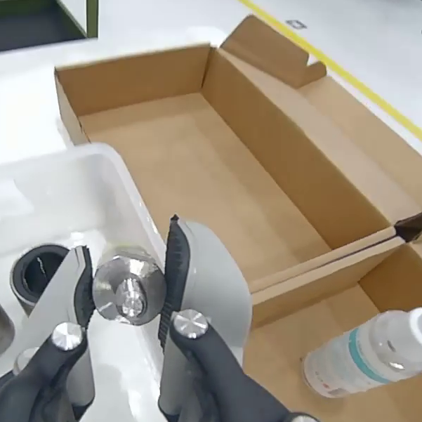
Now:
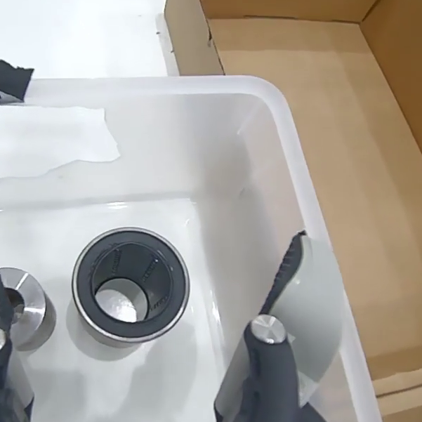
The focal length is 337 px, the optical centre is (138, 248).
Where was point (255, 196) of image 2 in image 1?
[120, 209]
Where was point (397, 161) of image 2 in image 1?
[243, 172]
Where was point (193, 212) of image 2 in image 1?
[101, 238]
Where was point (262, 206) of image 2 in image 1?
[124, 214]
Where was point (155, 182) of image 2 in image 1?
[67, 223]
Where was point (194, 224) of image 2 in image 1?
[103, 245]
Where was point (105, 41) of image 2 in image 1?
[23, 143]
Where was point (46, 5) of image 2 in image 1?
out of view
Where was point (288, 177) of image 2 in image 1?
[125, 191]
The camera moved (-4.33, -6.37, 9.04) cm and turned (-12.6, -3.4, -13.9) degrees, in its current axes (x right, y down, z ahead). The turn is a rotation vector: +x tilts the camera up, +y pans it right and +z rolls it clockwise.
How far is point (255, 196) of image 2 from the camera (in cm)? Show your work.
Match in image 1: (120, 209)
Lens distortion: small
With the camera's turn undone = (120, 209) rotated by (12.6, 3.4, 13.9) degrees = (159, 130)
Parallax in x = 159 − 255 = -96 px
Pixels from centre = 159 − 138 = 21 px
Depth = (focal length × move right − pixels from centre × move ahead) / parallax = (337 × (-4.33) − 21 × 9.04) / (-96) = (-1459.21 − 189.84) / (-96) = -1649.05 / (-96) = 17.2 cm
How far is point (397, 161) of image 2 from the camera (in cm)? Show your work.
Match in image 1: (243, 172)
Lens distortion: too large to triangulate
Estimated depth ≈ 26.9 cm
